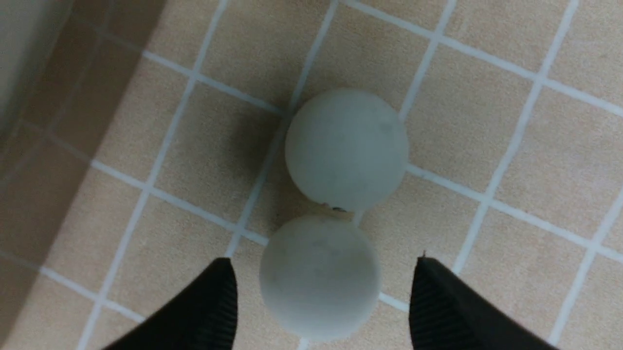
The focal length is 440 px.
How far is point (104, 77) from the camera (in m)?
0.167
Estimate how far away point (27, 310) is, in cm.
16.6
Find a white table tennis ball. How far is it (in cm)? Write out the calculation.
Pixel: (347, 142)
Edges: (332, 206), (361, 91)
Apparent size = √((361 - 332)² + (206 - 91)²) = 119 px
Physical size ≈ 3.7 cm
Distance = focal length · physical size / apparent size = 440 · 3.7 / 119 = 13.7 cm
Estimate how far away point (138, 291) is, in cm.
16.4
